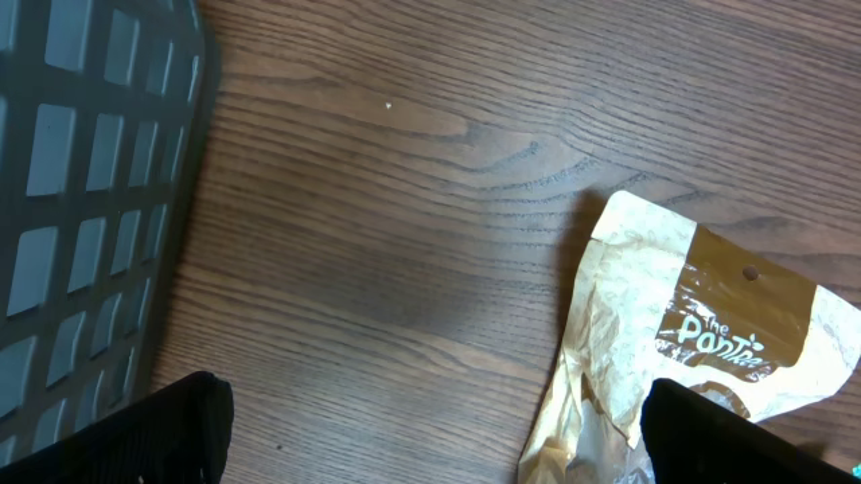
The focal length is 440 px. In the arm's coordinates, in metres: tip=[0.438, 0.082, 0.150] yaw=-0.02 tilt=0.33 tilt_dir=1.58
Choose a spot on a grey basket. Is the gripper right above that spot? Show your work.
Grey basket: at (81, 202)
Spot straight below the gripper: (432, 267)
Error right in the image ≈ -0.115 m
Error up in the image ≈ 0.040 m
Image right, in the arm's axes = (cos(yaw), sin(yaw)) = (cos(-0.02), sin(-0.02)) = (1.000, -0.020)
Image up, in the arm's axes = (-sin(yaw), cos(yaw)) = (0.020, 1.000)
Move = error right · image right + error up · image up = -0.115 · (1.000, -0.020) + 0.040 · (0.020, 1.000) = (-0.114, 0.042) m
Goal = tip + move = (0.438, 0.082) + (-0.114, 0.042) = (0.324, 0.124) m
Length of the move = √((-0.114)² + 0.042²) = 0.121 m
Lined up (within 0.02 m)? 0.121 ≥ 0.02, so no
